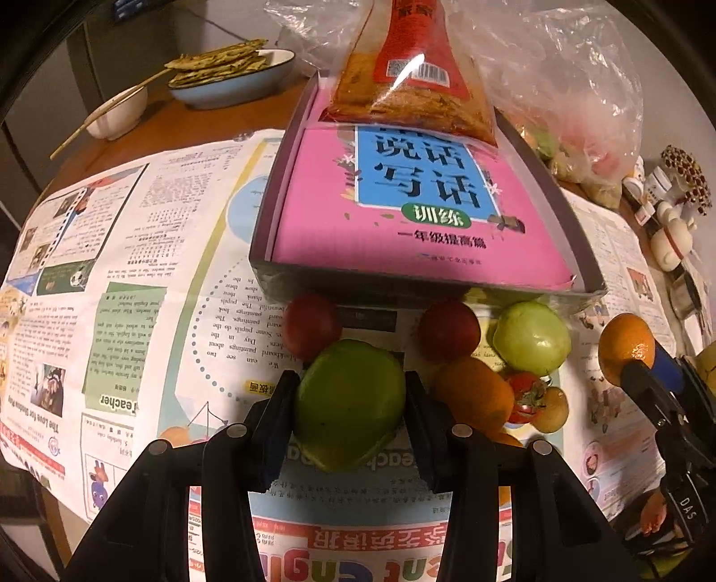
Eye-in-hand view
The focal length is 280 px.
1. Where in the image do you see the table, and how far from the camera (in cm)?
<179, 121>, 24.7 cm
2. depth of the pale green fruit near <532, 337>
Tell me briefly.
In camera coordinates, the pale green fruit near <532, 337> has a depth of 11.7 cm.
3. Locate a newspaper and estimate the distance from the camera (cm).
<134, 277>, 14.8 cm
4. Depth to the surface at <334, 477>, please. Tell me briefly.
The distance from the camera to the surface at <334, 477> is 11.4 cm.
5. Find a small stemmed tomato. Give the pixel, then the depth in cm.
<526, 396>, 11.1 cm
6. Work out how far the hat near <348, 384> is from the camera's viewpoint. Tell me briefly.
No hat in view, so I can't say.
